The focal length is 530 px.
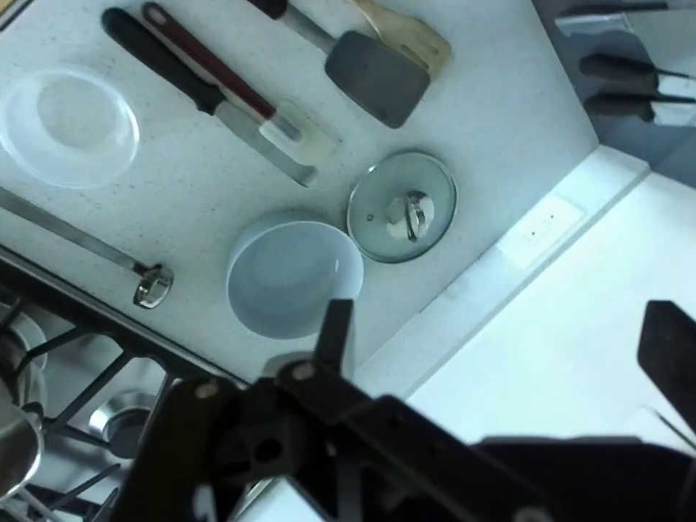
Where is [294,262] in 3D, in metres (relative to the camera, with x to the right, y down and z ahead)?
(-0.072, 0.002, 0.746)

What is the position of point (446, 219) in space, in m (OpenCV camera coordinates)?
(0.149, -0.063, 0.786)

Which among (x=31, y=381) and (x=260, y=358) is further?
(x=260, y=358)

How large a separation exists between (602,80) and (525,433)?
0.473m

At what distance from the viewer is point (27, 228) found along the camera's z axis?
0.618m

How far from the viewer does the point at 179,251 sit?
0.689m

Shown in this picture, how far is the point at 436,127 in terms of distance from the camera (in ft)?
2.376

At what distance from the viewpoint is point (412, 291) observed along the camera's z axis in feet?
2.796

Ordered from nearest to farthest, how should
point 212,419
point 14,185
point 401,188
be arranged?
point 212,419
point 14,185
point 401,188

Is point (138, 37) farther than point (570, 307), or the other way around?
point (570, 307)

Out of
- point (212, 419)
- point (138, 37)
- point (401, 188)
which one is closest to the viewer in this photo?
point (212, 419)

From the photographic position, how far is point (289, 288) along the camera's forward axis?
759mm

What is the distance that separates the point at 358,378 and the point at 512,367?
266 millimetres

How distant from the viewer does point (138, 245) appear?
2.192 ft

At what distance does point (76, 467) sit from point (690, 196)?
0.941 metres

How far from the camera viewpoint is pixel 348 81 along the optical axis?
2.062 ft

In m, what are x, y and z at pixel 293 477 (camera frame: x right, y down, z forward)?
(-0.011, 0.047, 0.117)

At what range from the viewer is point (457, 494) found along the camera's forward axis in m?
0.072

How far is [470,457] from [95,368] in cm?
73.6

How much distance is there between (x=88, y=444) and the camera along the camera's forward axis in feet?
2.539

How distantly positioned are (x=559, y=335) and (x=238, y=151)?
0.486 metres

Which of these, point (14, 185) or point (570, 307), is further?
point (570, 307)

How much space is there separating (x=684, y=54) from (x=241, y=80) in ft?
1.532
